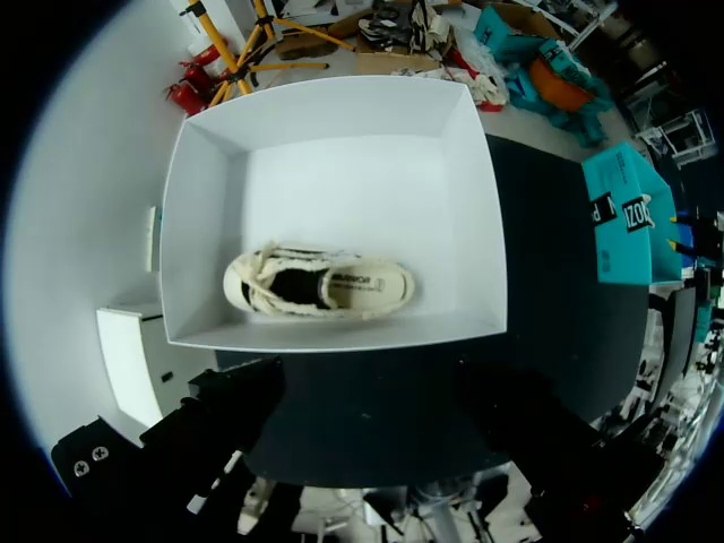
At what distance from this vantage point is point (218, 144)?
289 mm

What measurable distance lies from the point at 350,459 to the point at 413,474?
0.134m

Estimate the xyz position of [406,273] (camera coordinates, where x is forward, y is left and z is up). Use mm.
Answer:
(305, -49, 6)

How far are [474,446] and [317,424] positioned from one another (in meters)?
0.305

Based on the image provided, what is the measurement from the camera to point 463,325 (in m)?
0.255

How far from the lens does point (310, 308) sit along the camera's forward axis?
0.805 ft

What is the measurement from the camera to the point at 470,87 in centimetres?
100.6

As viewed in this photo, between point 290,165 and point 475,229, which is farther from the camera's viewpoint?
point 290,165

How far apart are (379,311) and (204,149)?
358mm

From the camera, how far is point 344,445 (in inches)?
13.61

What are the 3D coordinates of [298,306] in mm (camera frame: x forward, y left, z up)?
(247, 76, -30)

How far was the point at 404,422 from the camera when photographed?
0.346 metres

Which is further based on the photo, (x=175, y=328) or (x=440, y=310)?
(x=440, y=310)

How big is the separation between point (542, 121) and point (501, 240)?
1834 millimetres

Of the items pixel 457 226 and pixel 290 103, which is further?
pixel 457 226

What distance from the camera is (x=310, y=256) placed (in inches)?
11.32

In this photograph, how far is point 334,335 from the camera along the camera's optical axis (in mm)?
257
